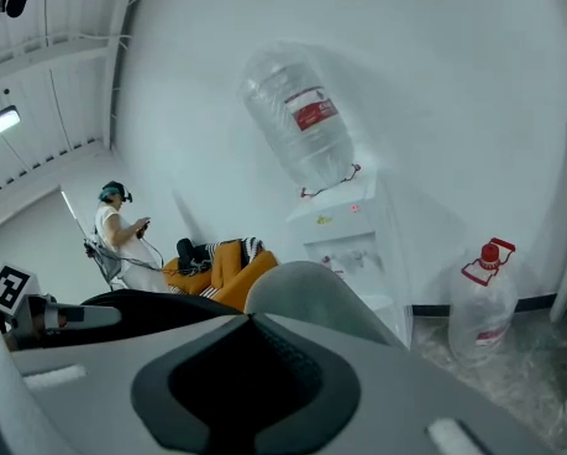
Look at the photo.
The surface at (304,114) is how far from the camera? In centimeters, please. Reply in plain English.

The depth of the surface at (304,114) is 48.0 centimeters.

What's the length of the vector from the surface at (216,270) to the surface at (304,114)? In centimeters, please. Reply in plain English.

The surface at (216,270) and the surface at (304,114) are 124.2 centimeters apart.

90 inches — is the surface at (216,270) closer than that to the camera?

Yes

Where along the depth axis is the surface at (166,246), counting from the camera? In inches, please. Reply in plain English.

In camera coordinates, the surface at (166,246) has a depth of 97.9 inches.

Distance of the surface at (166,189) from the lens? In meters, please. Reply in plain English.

In this image, the depth of the surface at (166,189) is roughly 1.702 meters.

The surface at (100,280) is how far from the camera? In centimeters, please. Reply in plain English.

The surface at (100,280) has a depth from the camera of 196.5 centimeters.

